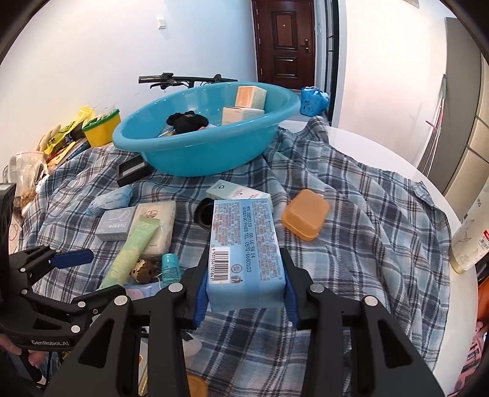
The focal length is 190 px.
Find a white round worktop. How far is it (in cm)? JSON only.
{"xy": [368, 149], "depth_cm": 33.1}
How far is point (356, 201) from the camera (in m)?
0.206
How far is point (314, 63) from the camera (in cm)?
274.9
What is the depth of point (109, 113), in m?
0.428
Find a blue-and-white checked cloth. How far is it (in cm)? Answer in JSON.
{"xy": [351, 244], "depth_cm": 18.1}
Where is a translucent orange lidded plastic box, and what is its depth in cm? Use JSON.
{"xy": [306, 215], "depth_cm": 17.6}
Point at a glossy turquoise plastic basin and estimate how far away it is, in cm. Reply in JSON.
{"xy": [196, 153], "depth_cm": 22.7}
